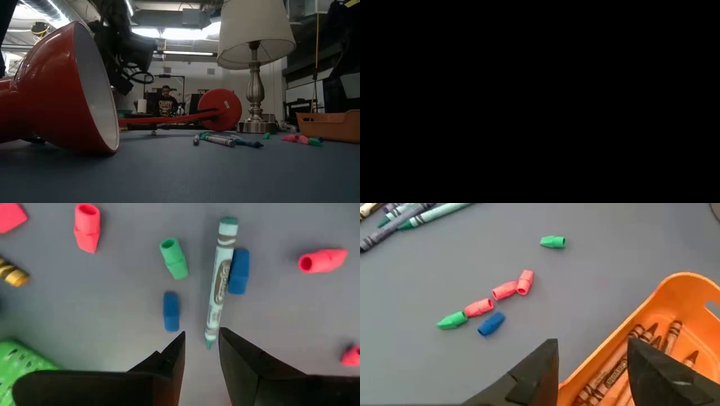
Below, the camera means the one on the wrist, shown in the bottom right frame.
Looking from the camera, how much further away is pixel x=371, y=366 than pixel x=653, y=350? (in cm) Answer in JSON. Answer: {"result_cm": 15.0}
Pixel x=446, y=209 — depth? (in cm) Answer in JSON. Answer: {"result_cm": 27.2}
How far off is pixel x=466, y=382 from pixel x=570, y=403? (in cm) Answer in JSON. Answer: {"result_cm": 8.6}
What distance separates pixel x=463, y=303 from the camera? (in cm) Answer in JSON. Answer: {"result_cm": 24.8}
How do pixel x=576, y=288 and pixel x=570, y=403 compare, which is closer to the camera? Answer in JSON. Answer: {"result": "pixel x=570, y=403"}
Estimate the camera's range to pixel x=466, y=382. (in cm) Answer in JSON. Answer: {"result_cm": 22.7}
